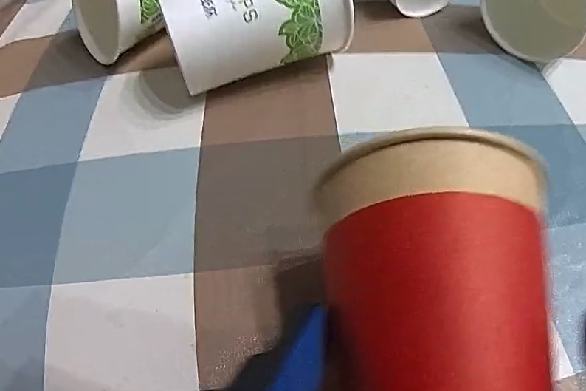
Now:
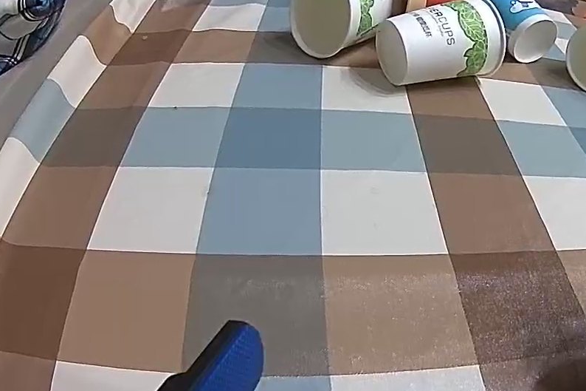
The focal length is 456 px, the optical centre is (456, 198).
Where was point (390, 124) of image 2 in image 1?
[164, 173]
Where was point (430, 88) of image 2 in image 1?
[246, 89]
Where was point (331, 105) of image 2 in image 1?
[92, 151]
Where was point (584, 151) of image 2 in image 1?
hidden
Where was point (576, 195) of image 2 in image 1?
hidden
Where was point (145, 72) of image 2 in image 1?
out of view
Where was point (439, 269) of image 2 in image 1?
out of view
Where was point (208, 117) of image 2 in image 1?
out of view
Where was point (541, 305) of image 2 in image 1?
out of view
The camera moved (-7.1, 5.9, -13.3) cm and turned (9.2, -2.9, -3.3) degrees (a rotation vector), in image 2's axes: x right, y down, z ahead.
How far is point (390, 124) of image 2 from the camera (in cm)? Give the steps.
Match in image 1: (164, 173)
Lens distortion: too large to triangulate
Depth: about 30.1 cm
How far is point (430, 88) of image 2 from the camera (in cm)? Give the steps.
Match in image 1: (246, 89)
Lens distortion: too large to triangulate
Depth: about 34.8 cm
